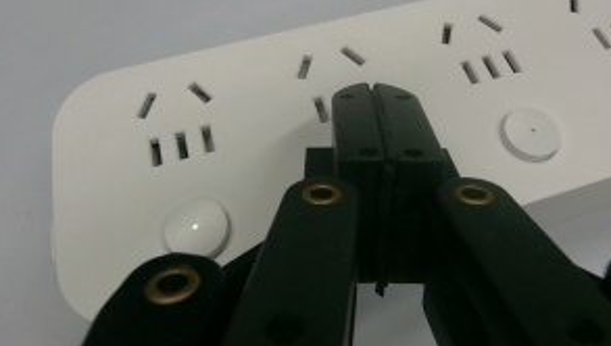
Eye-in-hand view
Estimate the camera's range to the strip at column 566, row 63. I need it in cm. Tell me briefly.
Looks like 11.8 cm.
